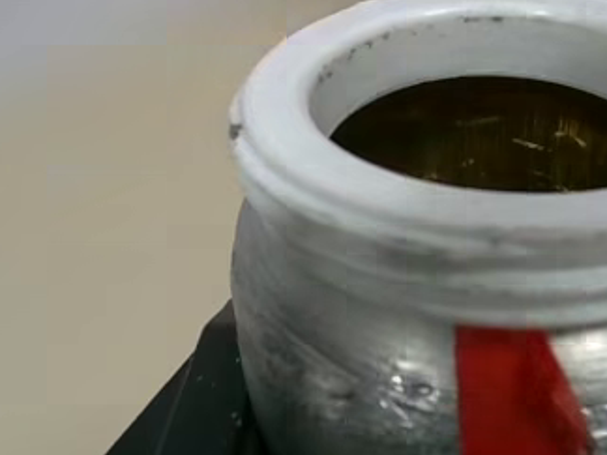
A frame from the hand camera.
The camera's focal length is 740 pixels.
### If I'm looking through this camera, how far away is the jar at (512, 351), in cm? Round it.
5 cm

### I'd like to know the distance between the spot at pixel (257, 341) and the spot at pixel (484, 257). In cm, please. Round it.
2 cm

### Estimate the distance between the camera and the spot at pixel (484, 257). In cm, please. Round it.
5 cm

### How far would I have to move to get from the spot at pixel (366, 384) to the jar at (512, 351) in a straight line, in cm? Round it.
1 cm

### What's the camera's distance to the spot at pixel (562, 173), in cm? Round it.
7 cm

